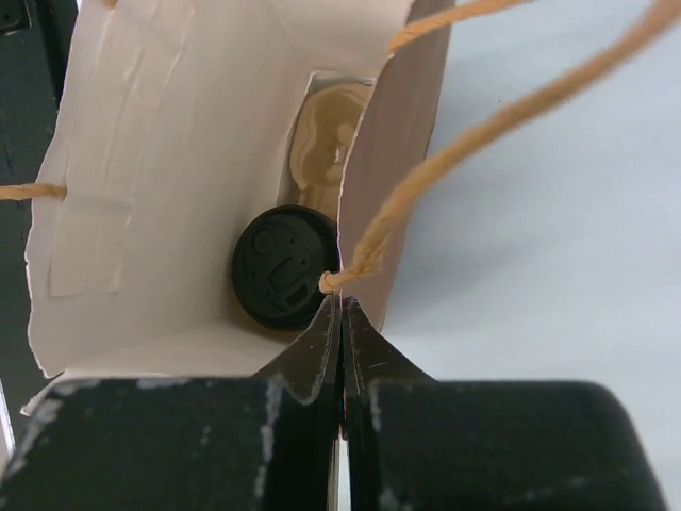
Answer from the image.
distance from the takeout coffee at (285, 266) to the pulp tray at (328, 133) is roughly 5.3 inches
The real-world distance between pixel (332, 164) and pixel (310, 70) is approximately 3.1 inches.
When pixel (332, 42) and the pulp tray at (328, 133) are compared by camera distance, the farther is the pulp tray at (328, 133).
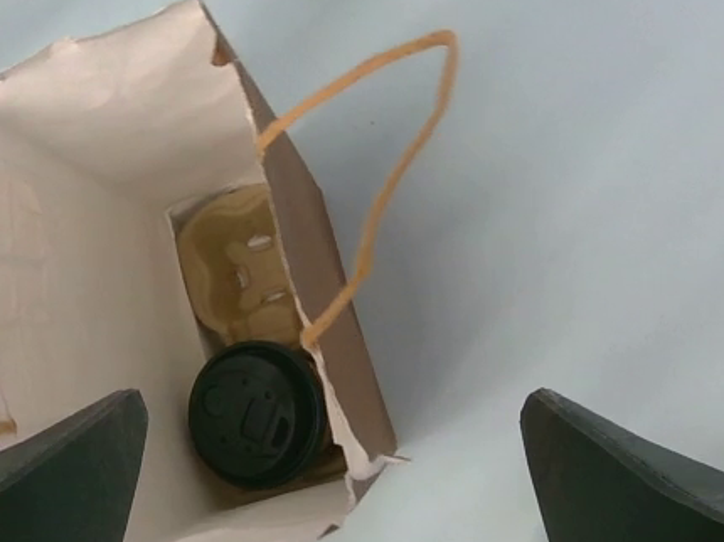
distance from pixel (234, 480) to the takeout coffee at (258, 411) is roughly 1.8 inches
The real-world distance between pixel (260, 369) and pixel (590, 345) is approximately 9.7 inches.
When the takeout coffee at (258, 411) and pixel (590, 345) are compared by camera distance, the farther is pixel (590, 345).
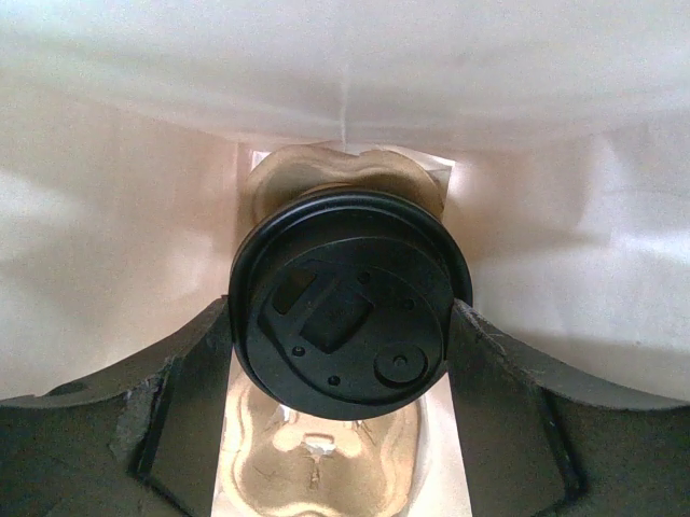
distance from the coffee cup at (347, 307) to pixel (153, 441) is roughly 2.6 inches
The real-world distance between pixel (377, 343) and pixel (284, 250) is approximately 1.6 inches.
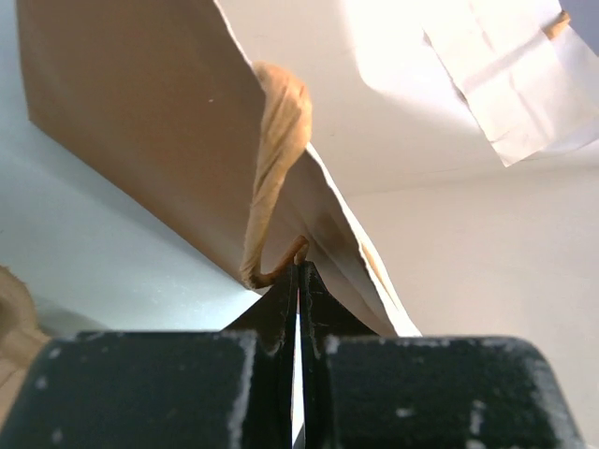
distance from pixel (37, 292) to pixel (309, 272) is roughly 8.6 inches
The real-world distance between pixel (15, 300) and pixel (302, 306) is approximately 7.7 inches.
